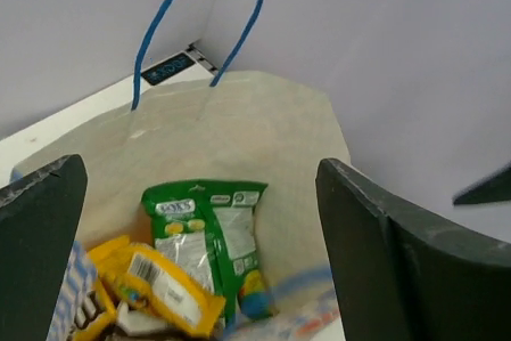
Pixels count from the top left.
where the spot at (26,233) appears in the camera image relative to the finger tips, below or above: below
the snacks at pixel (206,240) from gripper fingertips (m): 0.318
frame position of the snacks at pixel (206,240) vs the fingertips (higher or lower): lower
